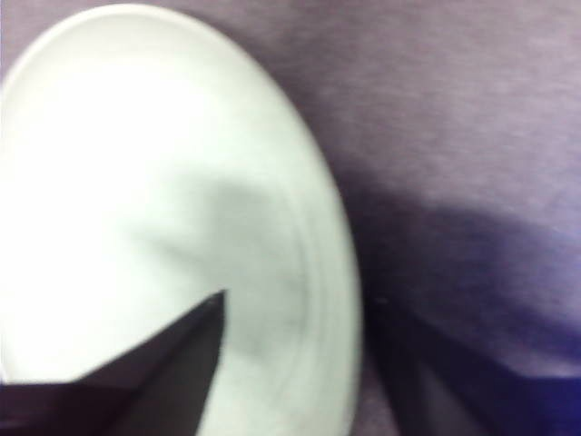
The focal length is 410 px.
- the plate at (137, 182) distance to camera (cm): 16.2
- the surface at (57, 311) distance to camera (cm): 20.0
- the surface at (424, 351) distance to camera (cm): 8.9
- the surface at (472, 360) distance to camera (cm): 8.5
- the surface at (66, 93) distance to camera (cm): 17.3
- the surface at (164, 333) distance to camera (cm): 9.5
